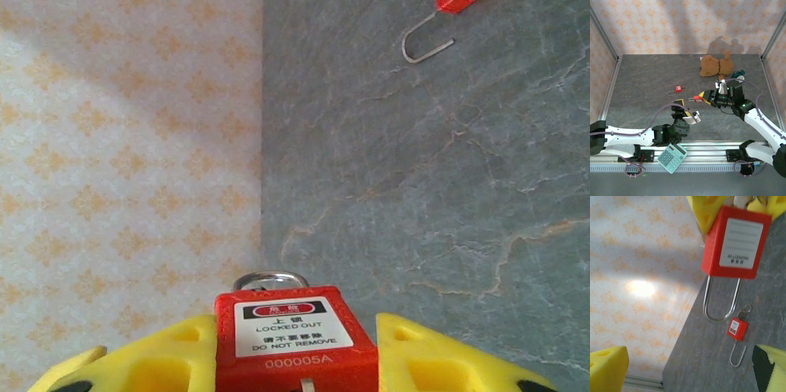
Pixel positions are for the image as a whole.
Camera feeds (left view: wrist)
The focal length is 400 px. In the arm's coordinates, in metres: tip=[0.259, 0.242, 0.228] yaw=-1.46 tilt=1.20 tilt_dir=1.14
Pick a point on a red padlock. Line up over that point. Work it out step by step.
Red padlock: at (295, 351)
Going straight down, the gripper lands at: (303, 336)
Offset right in the picture ≈ 0.006 m
Offset up in the picture ≈ -0.001 m
Picture right, in the arm's axes = (cos(yaw), sin(yaw)) = (cos(-1.46), sin(-1.46)) = (0.111, -0.994)
Picture up, in the arm's axes = (-sin(yaw), cos(yaw)) = (0.994, 0.111)
Move = offset right × picture right + offset up × picture up = 0.006 × (0.111, -0.994) + (-0.001) × (0.994, 0.111) = (0.000, -0.006) m
New position = tip + move = (0.259, 0.242) + (0.000, -0.006) = (0.259, 0.236) m
Distance to move = √(0.000² + (-0.006)²) = 0.006 m
Lined up already (within 0.02 m)? 0.006 < 0.02, so yes
